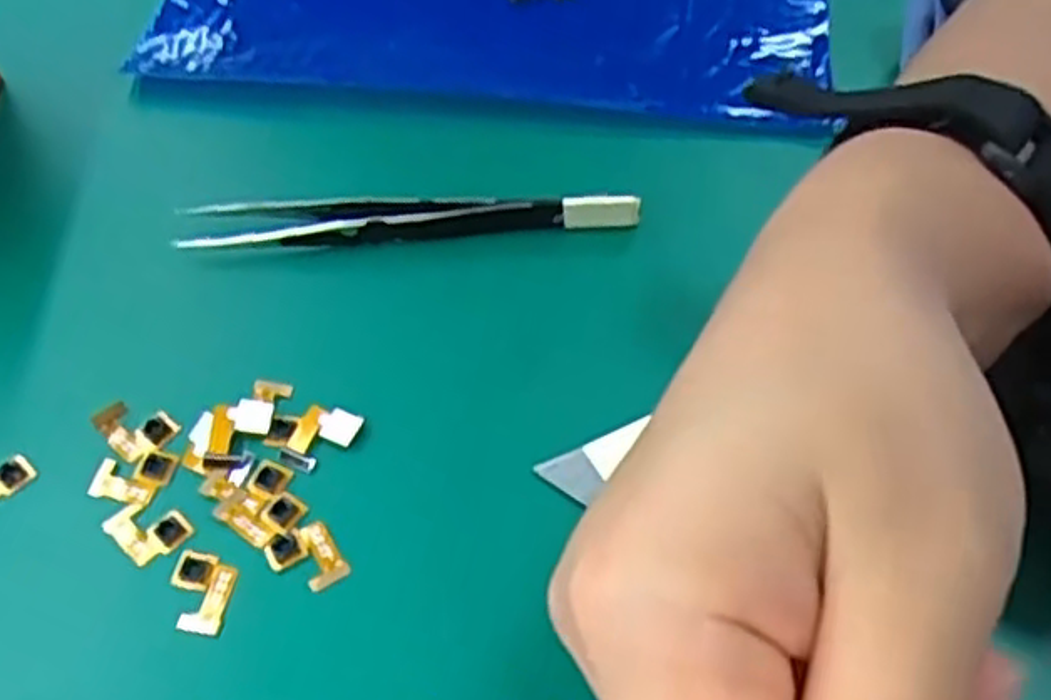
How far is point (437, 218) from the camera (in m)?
0.273
